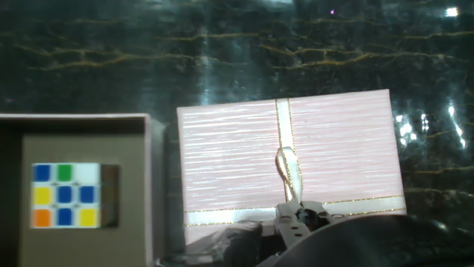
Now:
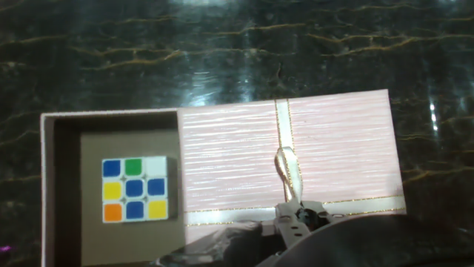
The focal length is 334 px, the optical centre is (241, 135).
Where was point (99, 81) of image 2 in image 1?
[45, 82]
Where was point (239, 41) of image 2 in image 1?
[191, 47]
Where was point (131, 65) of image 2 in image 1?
[78, 67]
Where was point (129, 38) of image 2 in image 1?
[79, 39]
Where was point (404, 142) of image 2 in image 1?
hidden
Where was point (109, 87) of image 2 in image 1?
[54, 87]
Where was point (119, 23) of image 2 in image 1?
[70, 24]
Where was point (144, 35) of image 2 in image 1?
[93, 37]
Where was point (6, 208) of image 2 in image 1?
out of view
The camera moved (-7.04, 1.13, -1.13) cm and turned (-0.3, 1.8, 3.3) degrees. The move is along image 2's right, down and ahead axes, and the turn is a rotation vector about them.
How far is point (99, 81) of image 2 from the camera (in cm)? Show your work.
Match in image 1: (45, 82)
Lens distortion: small
With the camera's turn undone = (45, 82) rotated by (0.3, -1.8, -3.3) degrees = (28, 91)
Disparity in x = 28 - 99 = -71 px
Pixels from centre = 28 - 241 = -213 px
Depth = (focal length × move right - pixels from centre × move ahead) / disparity = (334 × (-7.04) - (-213) × (-1.13)) / (-71) = (-2351.36 - 240.69) / (-71) = -2592.05 / (-71) = 36.5 cm
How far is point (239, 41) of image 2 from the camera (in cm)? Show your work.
Match in image 1: (191, 47)
Lens distortion: small
With the camera's turn undone = (191, 47) rotated by (0.3, -1.8, -3.3) degrees = (175, 48)
Disparity in x = 175 - 239 = -64 px
Pixels from centre = 175 - 241 = -66 px
Depth = (focal length × move right - pixels from centre × move ahead) / disparity = (334 × (-7.04) - (-66) × (-1.13)) / (-64) = (-2351.36 - 74.58) / (-64) = -2425.94 / (-64) = 37.9 cm
